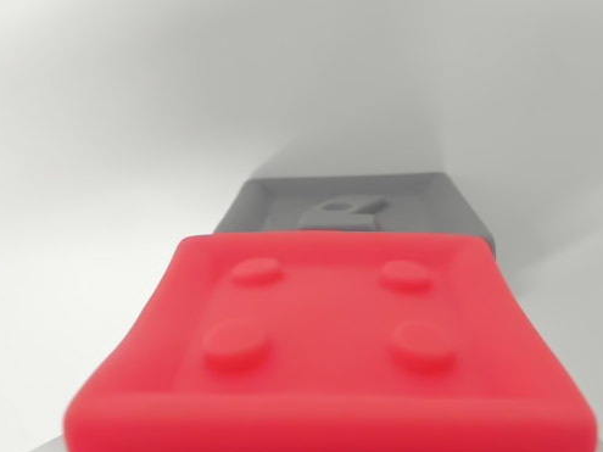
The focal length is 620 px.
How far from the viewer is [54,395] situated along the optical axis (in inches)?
7.61

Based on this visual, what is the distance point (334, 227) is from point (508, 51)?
0.068 m

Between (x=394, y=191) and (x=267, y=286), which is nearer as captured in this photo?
(x=267, y=286)

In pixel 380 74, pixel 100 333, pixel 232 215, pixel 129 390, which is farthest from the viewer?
pixel 100 333

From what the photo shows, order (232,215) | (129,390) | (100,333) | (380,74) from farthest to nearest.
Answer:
1. (100,333)
2. (380,74)
3. (232,215)
4. (129,390)

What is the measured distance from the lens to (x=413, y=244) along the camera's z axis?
0.327 ft

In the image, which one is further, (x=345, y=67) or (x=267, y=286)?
(x=345, y=67)

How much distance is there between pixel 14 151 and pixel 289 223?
0.275 feet

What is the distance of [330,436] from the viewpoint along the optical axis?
6.6cm

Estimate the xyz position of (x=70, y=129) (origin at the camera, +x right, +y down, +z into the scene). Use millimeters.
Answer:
(-61, -25, 168)

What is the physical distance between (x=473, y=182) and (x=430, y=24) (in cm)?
4.2

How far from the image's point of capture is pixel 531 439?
6.6 centimetres

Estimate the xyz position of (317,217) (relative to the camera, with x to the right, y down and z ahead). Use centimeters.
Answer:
(0.3, -0.2, 13.5)

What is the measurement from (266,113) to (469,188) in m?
0.058

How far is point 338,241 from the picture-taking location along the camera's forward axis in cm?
9.9

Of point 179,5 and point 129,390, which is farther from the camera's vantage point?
point 179,5

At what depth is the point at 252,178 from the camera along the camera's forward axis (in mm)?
168

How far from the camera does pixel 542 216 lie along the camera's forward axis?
0.165 metres

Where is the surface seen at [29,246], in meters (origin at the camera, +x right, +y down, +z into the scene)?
(-0.075, 0.006, 0.179)

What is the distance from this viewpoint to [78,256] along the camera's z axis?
17.9 centimetres

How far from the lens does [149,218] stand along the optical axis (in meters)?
0.174

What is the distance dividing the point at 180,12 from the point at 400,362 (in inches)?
4.58

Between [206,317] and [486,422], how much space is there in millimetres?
38
